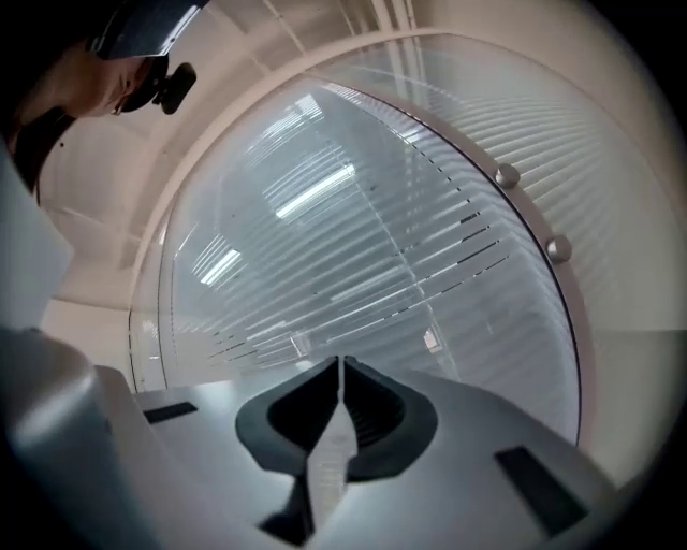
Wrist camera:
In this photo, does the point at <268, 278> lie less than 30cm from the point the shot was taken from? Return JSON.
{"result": true}
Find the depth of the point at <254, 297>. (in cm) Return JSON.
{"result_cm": 24.8}
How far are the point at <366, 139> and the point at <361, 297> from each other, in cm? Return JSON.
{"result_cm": 26.2}
